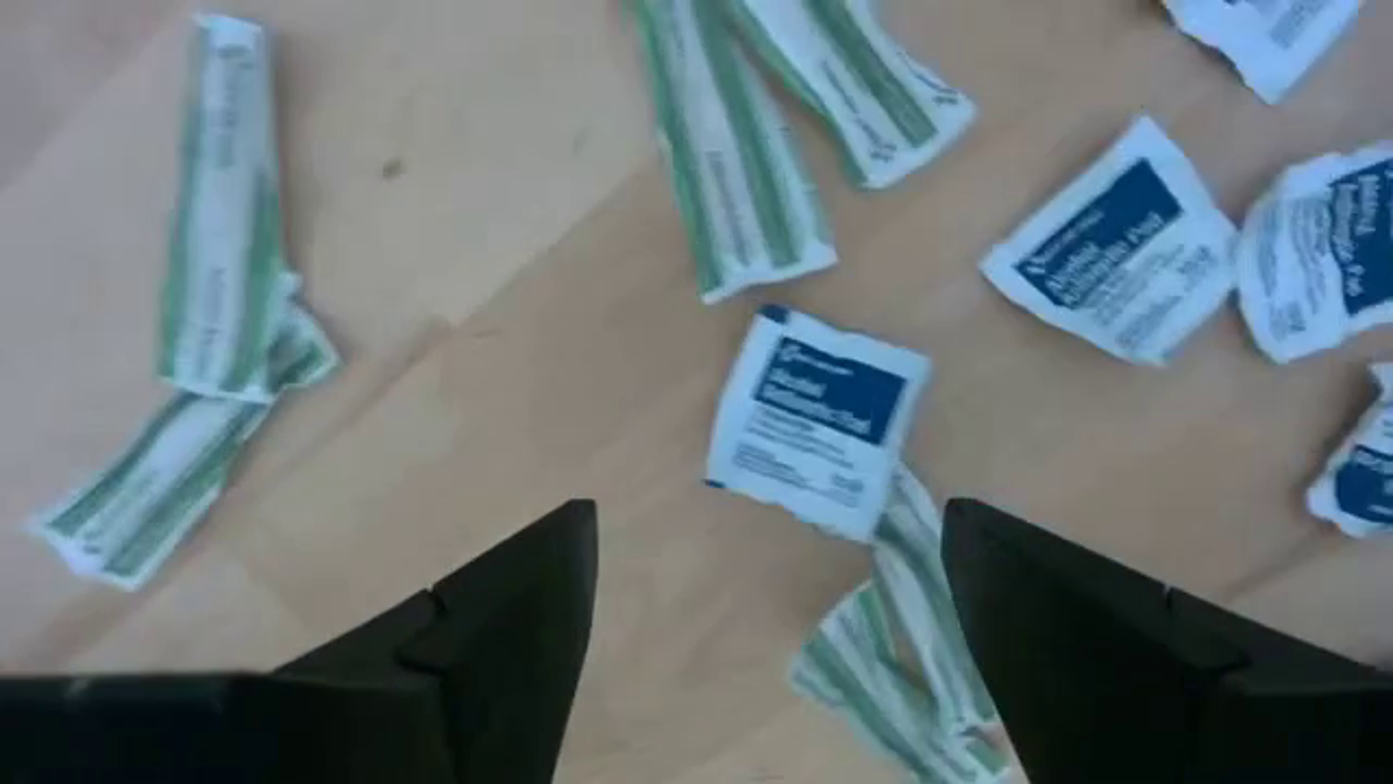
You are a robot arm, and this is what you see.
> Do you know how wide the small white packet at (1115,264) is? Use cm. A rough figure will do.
5
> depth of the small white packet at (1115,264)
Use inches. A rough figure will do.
7
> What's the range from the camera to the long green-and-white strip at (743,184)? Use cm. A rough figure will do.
16
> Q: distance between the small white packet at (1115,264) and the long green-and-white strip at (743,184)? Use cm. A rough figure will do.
9
